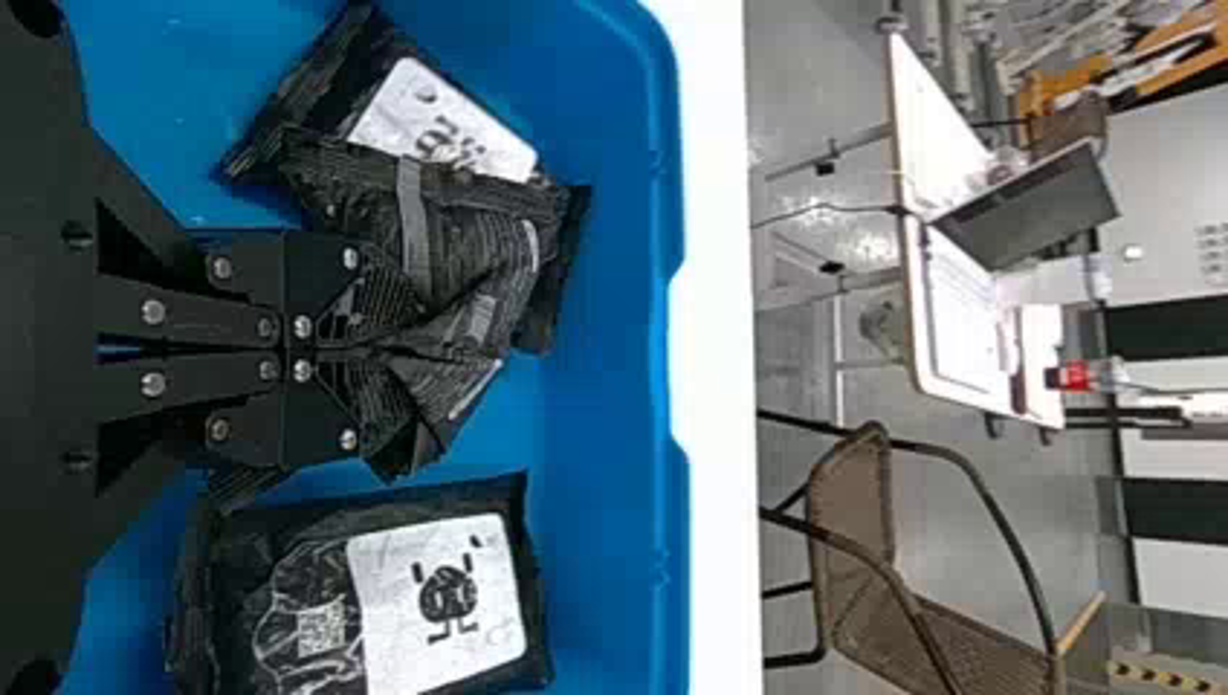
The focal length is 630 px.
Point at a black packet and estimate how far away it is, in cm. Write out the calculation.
Location: (360, 595)
Edge pixels: (173, 615), (539, 581)
Span in the image = sqrt((539 - 173)**2 + (615 - 581)**2) = 368 px
True span ~ 12.6 cm
Depth = focal length * true span / span in the image = 630 * 12.6 / 368 = 21.6 cm
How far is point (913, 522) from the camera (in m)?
2.97
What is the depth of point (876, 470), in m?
1.48
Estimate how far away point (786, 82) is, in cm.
231.1
